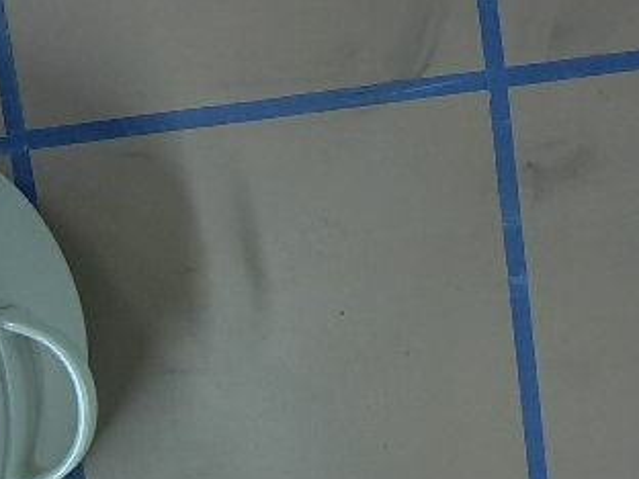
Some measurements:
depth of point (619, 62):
459 mm
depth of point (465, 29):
464 mm
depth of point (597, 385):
484 mm
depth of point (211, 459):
508 mm
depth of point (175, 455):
509 mm
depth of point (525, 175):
472 mm
